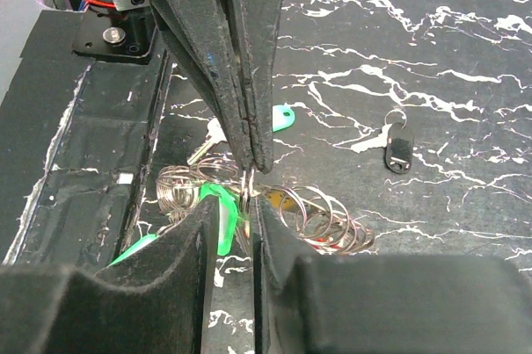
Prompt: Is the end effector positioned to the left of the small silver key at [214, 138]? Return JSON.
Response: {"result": false}

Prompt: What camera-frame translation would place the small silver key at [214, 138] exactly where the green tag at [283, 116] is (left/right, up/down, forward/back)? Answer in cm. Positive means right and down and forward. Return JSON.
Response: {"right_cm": 5.7, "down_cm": -1.9, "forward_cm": 1.6}

